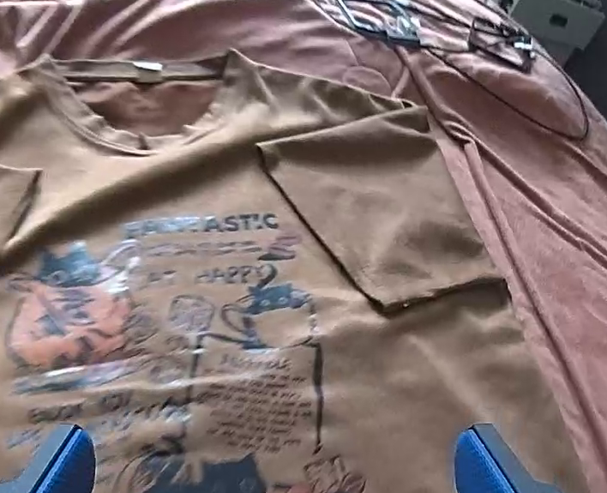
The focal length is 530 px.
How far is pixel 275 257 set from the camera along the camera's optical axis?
383 mm

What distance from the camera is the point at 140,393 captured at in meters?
0.29

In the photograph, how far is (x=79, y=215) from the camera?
0.35m

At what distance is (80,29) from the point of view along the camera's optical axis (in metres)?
0.45

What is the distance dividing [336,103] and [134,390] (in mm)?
339

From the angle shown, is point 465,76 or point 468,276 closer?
point 468,276

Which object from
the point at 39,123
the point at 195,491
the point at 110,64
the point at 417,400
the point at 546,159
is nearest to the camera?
the point at 195,491

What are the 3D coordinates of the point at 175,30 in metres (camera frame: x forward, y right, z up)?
(0.492, -0.126, 0.220)

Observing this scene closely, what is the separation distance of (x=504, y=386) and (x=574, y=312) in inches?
5.43

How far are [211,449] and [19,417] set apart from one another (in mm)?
112

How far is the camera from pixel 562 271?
0.46 meters

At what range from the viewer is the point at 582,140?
60.6 cm

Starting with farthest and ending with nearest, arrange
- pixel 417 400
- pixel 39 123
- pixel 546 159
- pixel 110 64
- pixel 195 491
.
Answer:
pixel 546 159, pixel 110 64, pixel 39 123, pixel 417 400, pixel 195 491

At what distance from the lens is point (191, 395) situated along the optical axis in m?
0.29

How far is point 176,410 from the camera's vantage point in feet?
0.94

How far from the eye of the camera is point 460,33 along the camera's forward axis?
0.63 meters

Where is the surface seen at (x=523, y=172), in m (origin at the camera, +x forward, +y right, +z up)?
(0.548, 0.244, 0.084)

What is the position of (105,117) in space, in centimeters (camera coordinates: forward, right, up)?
(42.5, -16.9, 11.4)

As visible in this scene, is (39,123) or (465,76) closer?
(39,123)

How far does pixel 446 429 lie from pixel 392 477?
0.173 feet

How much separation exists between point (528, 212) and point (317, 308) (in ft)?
0.91

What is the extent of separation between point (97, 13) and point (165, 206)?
242 millimetres

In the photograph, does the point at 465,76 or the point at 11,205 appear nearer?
the point at 11,205
